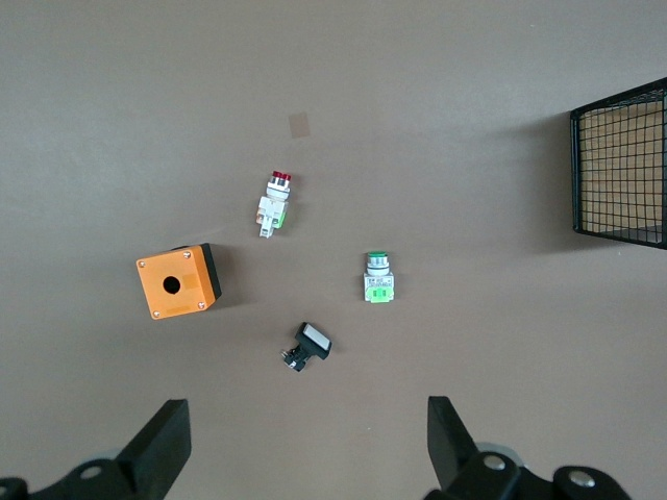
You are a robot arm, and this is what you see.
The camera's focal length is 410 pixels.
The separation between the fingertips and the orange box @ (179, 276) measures 36.8 centimeters.
